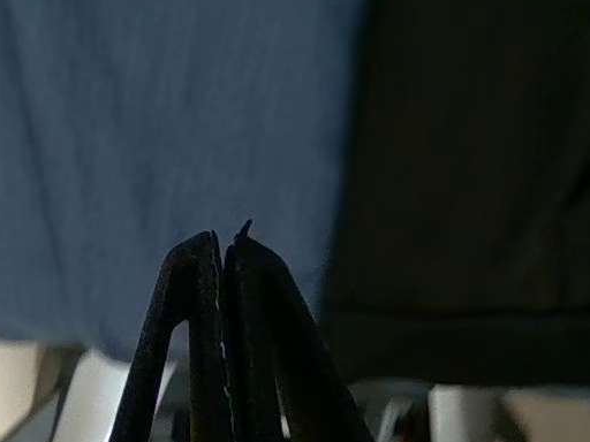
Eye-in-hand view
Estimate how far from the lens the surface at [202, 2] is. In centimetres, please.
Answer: 26.3 cm.
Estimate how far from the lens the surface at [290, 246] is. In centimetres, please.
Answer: 31.3 cm.
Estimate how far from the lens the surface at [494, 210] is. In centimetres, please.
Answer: 31.6 cm.
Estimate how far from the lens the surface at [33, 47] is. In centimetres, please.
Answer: 23.9 cm.
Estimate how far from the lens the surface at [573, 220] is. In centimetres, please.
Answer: 32.8 cm.
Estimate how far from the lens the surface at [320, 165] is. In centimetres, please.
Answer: 30.3 cm.
